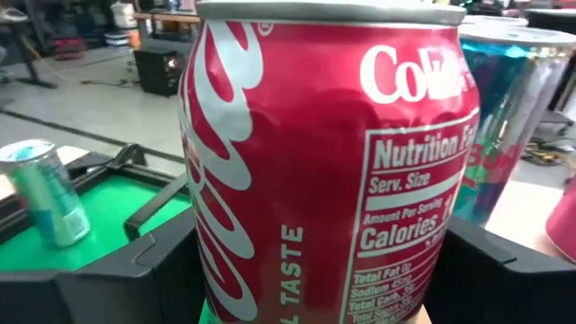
<question>What's the camera's distance to the spot at pixel column 131, row 117? (Unit: inches)</question>
<answer>about 106.4 in</answer>
<question>Estimate the camera's range to the spot at pixel column 519, row 130. (Unit: inches)</question>
<answer>about 5.5 in</answer>
<question>What's the camera's distance to the spot at pixel column 64, row 87? (Unit: inches)</question>
<answer>about 134.3 in</answer>
<question>What distance separates the spot at pixel column 100, row 113 from the camera? (Unit: inches)</question>
<answer>about 108.5 in</answer>
<question>How far back from the lens is the spot at pixel column 17, row 267? (Unit: inches)</question>
<answer>about 13.8 in</answer>
<question>What depth does the camera see the spot at pixel column 480, row 250 at? (Unit: inches)</question>
<answer>about 2.6 in</answer>
<question>the depth at the spot at pixel column 257, row 297? (Unit: inches)</question>
<answer>about 2.4 in</answer>
<question>Length of the straight line joining the spot at pixel column 257, row 297 and the spot at pixel column 480, row 250? (Unit: inches)</question>
<answer>about 2.0 in</answer>
